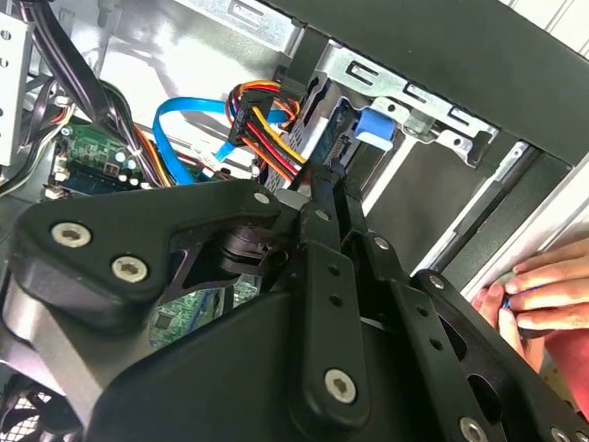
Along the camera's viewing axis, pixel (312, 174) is 14.8 cm out.
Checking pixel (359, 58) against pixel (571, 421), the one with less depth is pixel (571, 421).
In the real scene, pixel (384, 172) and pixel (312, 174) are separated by 5.3 cm, point to point.
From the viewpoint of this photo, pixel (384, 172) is 18.7 cm away.
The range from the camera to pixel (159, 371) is 6.2 cm.
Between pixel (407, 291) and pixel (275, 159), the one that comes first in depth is pixel (407, 291).
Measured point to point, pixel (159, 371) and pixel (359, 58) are 12.5 cm apart.
